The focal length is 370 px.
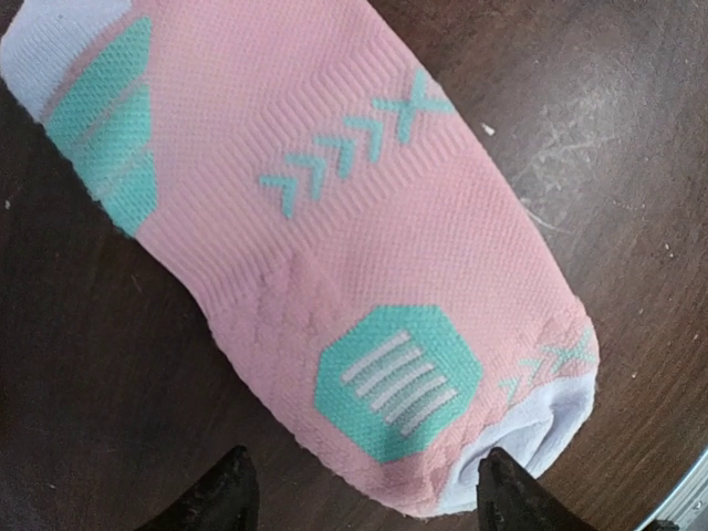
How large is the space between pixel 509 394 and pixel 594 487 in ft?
0.39

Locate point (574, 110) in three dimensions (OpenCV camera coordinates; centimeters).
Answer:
(6.6, -5.2, 9.6)

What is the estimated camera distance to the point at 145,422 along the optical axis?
108 millimetres

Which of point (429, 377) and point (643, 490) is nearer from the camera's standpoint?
point (429, 377)

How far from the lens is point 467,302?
0.324 feet

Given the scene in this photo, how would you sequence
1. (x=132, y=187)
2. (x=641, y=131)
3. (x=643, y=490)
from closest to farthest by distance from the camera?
(x=132, y=187) < (x=641, y=131) < (x=643, y=490)

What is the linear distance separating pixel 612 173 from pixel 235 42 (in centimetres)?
12.1

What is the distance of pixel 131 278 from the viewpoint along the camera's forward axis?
0.308 feet

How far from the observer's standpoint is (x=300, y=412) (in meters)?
0.10

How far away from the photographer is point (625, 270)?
115 mm

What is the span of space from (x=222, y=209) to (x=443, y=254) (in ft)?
0.18

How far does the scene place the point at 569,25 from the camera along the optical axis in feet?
0.29

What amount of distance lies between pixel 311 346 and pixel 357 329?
0.01 m

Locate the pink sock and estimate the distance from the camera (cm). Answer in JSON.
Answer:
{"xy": [332, 221], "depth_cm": 9.0}

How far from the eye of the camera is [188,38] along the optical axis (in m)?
0.07

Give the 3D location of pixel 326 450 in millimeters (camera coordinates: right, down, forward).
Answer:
(-11, 52, 103)

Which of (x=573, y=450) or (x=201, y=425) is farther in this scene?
(x=573, y=450)

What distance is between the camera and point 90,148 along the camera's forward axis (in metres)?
0.07
